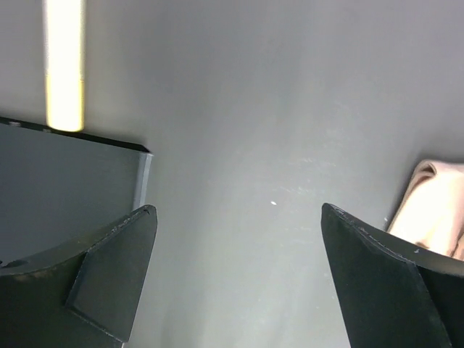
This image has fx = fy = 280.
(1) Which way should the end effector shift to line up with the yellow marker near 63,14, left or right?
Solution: left
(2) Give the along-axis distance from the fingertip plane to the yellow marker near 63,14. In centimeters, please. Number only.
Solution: 13.0
